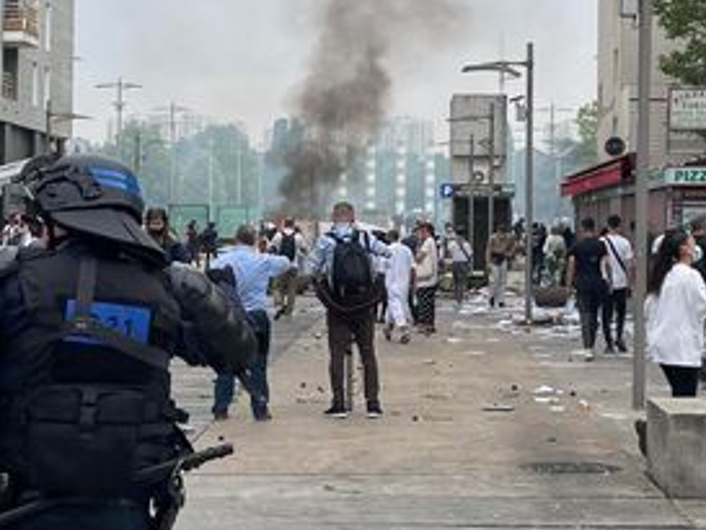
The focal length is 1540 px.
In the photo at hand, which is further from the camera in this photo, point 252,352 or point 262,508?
point 262,508

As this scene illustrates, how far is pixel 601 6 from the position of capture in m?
61.7

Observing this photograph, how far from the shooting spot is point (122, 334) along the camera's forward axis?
12.9 feet

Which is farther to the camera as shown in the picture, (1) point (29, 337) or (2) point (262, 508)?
(2) point (262, 508)

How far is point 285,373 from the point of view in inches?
682

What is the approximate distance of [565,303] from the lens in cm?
3001

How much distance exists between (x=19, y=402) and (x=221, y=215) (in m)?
65.2

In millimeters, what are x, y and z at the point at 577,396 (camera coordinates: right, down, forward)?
(2096, 1231, 14701)

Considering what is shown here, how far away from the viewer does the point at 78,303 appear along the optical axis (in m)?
3.86

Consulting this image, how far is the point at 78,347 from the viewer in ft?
12.7

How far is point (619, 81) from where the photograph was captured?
58.1 meters

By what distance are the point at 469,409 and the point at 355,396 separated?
1528mm

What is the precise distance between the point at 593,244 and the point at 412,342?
3.97 meters

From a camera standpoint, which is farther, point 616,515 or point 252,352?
point 616,515

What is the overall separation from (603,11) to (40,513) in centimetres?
5890

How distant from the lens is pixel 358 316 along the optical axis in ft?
42.8

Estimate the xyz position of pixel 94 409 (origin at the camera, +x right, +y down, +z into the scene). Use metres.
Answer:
(-0.65, 0.37, 3.88)

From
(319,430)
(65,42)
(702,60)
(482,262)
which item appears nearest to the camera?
(319,430)

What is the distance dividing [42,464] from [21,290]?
1.44 ft

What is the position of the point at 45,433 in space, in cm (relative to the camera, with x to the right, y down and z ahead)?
(-77, 42, 384)

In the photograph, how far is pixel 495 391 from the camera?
15.1m

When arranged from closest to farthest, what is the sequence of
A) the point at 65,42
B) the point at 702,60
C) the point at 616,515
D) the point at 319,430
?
the point at 616,515 → the point at 319,430 → the point at 702,60 → the point at 65,42

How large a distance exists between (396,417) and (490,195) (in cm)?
2247
